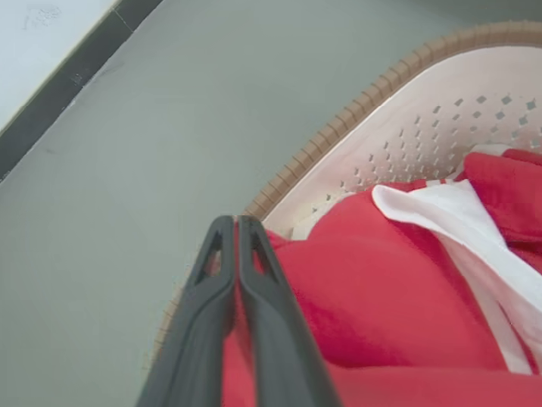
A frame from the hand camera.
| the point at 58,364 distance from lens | 40.5 centimeters. |
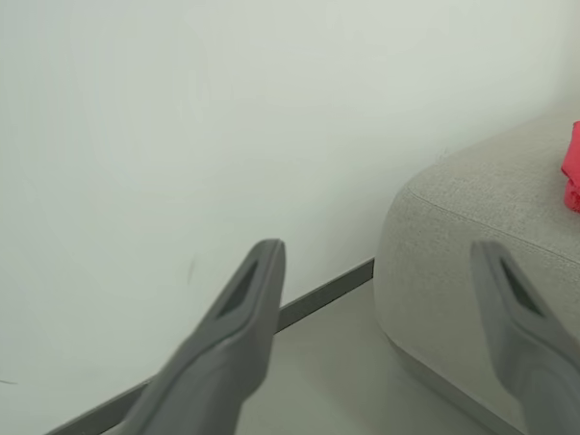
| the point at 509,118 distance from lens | 107.9 centimeters. |
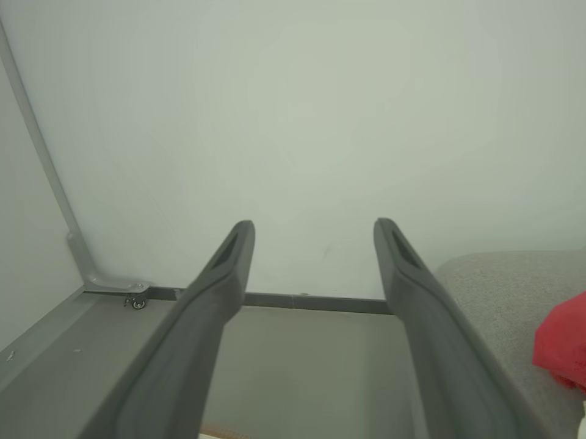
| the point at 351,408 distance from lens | 60.0 centimeters. |
